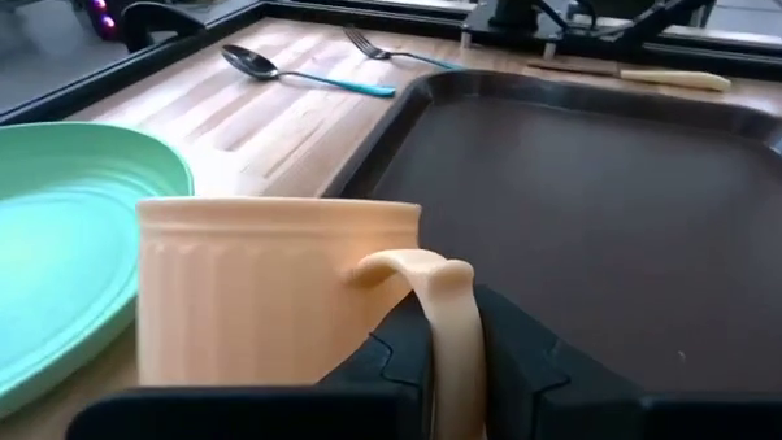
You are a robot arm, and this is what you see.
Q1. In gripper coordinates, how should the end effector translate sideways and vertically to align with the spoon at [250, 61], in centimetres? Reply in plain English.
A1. To center the spoon at [250, 61] on the tool axis, the gripper moves 19.4 cm left and 7.6 cm up.

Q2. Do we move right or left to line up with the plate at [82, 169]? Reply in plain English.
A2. The lateral correction needed for the plate at [82, 169] is to the left.

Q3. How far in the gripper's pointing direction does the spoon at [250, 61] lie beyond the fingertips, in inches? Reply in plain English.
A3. The approach depth from the fingertips to the spoon at [250, 61] is about 15.4 in.

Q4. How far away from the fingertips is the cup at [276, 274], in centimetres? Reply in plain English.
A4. The cup at [276, 274] is located 4.6 cm from the end effector's fingertips.

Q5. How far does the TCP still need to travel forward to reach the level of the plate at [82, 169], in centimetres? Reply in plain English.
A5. Depth-wise, along the approach, the plate at [82, 169] lies in front of the fingers by 20.6 cm.

